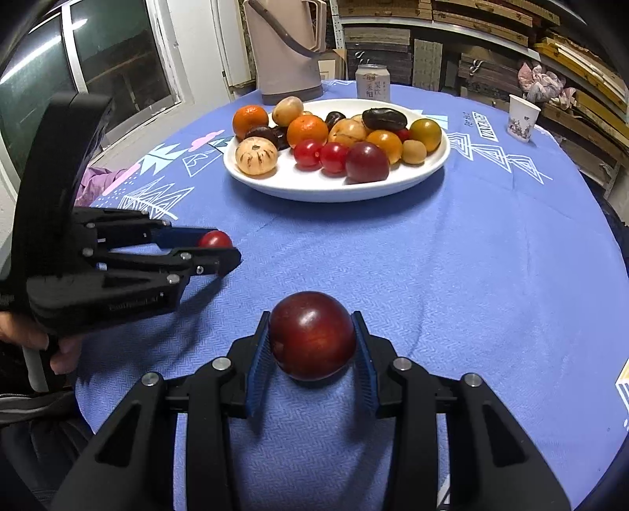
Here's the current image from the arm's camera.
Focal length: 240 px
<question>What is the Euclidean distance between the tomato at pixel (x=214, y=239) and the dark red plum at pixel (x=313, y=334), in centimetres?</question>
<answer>11.4</answer>
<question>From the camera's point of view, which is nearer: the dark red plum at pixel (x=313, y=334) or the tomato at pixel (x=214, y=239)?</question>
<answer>dark red plum</answer>
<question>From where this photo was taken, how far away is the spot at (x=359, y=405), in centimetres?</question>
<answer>10.7</answer>
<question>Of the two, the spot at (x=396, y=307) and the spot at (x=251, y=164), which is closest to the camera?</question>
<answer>spot at (x=396, y=307)</answer>
